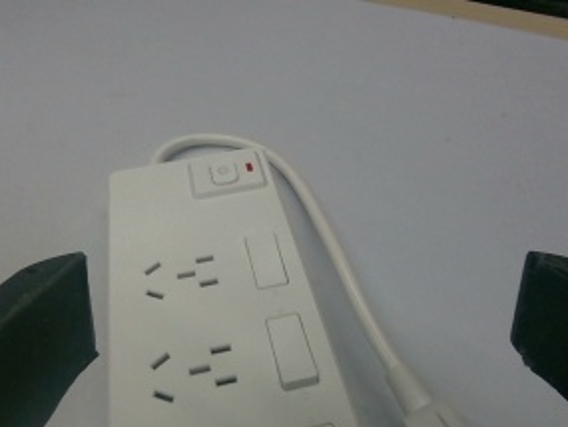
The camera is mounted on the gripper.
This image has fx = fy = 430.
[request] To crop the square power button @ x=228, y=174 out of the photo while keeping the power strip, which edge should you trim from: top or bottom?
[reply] top
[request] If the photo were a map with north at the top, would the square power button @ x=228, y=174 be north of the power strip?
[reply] yes
